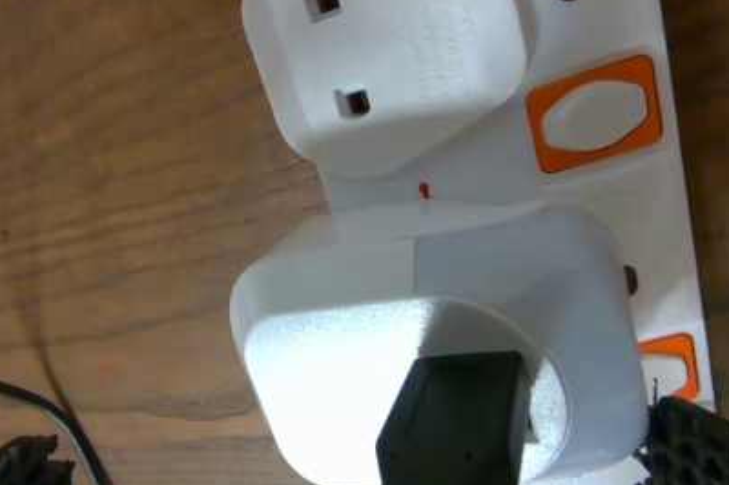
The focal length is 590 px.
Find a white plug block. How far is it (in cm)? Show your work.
Position in the image: (381, 22)
Edge pixels: (252, 50), (525, 50)
Size in the image = 525 - 252 = 273 px
Physical size ≈ 4.9 cm
Distance = focal length * physical size / size in the image = 590 * 4.9 / 273 = 10.6 cm
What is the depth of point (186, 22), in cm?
14.8
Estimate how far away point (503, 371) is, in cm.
8.1
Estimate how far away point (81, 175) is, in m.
0.180
